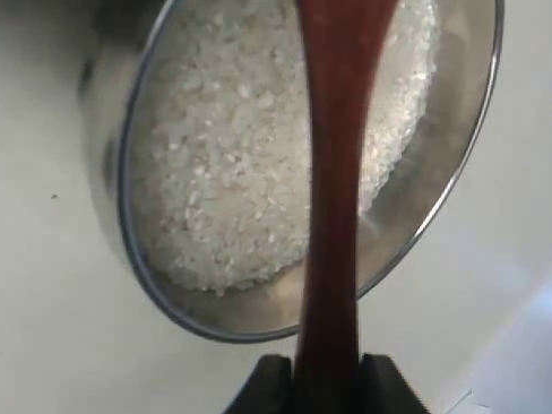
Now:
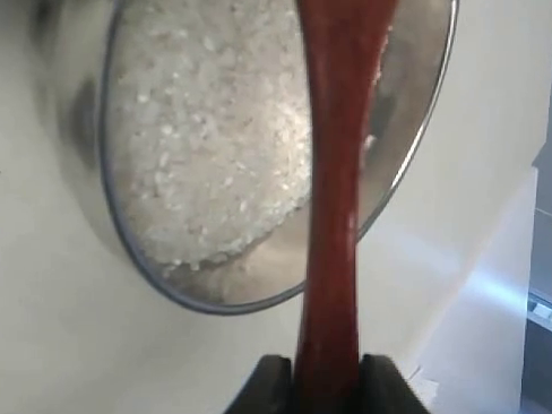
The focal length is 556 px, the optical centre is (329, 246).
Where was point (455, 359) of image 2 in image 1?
[512, 385]
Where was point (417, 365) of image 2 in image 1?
[468, 390]
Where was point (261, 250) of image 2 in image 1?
[290, 277]
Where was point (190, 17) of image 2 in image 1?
[225, 70]
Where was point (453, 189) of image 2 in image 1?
[514, 216]
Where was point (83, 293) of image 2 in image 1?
[129, 303]
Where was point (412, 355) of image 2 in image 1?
[462, 380]
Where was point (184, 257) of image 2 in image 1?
[210, 284]
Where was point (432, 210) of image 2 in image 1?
[490, 236]
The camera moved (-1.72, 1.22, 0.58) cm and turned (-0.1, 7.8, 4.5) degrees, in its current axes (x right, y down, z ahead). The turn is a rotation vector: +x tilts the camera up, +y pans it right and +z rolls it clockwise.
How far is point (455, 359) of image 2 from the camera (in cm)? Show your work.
In image 1: (512, 385)
Lens distortion: small
Corrected for the turn = (512, 385) rotated by (0.1, -7.8, -4.5) degrees = (441, 368)
Shift in x = 441 − 455 = -14 px
Pixels from centre = 441 − 329 = 112 px
Depth = (focal length × move right − pixels from centre × move ahead) ÷ shift = (556 × (-1.72) − 112 × 0.58) ÷ (-14) = (-956.32 − 64.96) ÷ (-14) = -1021.28 ÷ (-14) = 72.9 cm
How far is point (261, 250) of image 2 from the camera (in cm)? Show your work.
In image 1: (290, 277)
Lens distortion: small
Corrected for the turn = (290, 277) rotated by (0.1, -7.8, -4.5) degrees = (215, 283)
Shift in x = 215 − 261 = -46 px
Pixels from centre = 215 − 329 = -114 px
Depth = (focal length × move right − pixels from centre × move ahead) ÷ shift = (556 × (-1.72) − (-114) × 0.58) ÷ (-46) = (-956.32 − (-66.12)) ÷ (-46) = -890.2 ÷ (-46) = 19.4 cm
